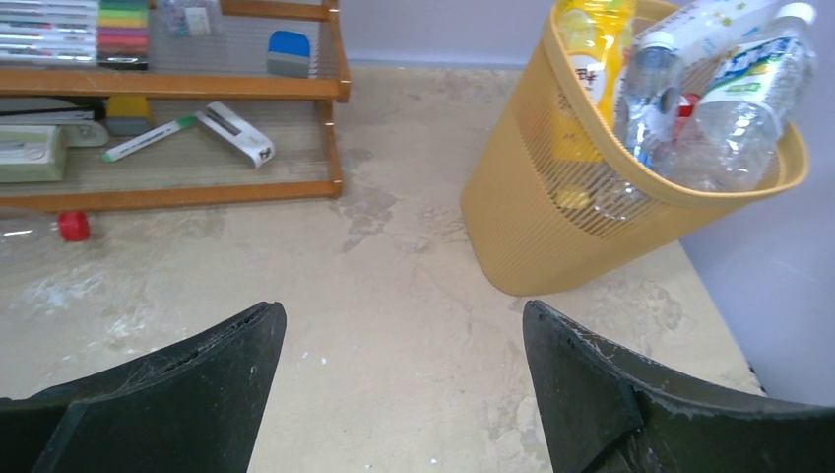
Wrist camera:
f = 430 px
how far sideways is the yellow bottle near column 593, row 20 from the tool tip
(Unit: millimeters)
151 to the right

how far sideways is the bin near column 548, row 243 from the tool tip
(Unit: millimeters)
143 to the right

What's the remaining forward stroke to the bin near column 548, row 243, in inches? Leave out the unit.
8.7

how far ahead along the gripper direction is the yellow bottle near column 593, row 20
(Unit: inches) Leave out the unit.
11.6

